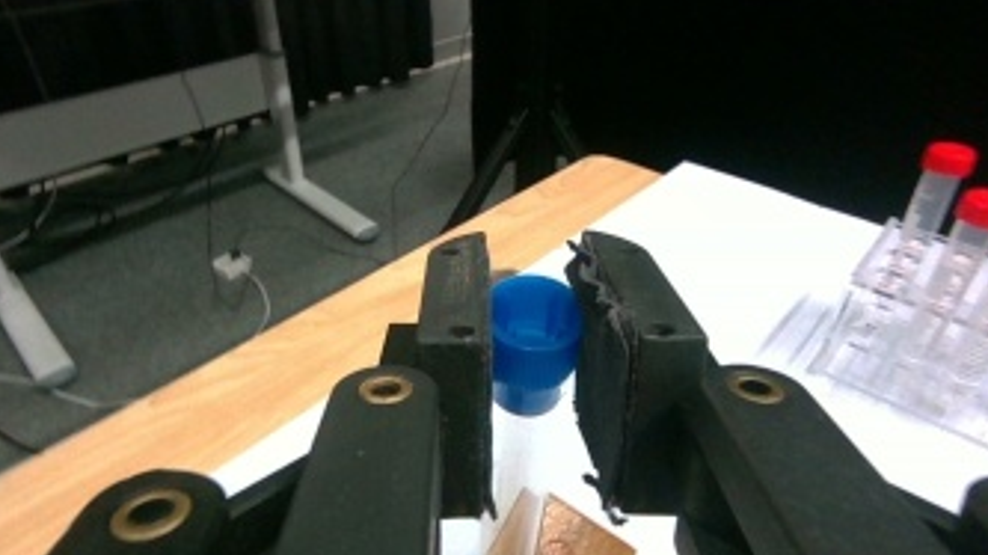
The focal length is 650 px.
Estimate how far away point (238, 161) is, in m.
2.012
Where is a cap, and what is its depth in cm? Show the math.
Pixel: (535, 307)
Edges: (535, 277), (535, 414)
Apparent size = 414 − 277 = 137 px
Physical size ≈ 2.2 cm
Depth = focal length × physical size ÷ apparent size = 650 × 2.2 ÷ 137 = 10.4 cm
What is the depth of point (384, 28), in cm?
239.2
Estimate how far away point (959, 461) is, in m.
0.326
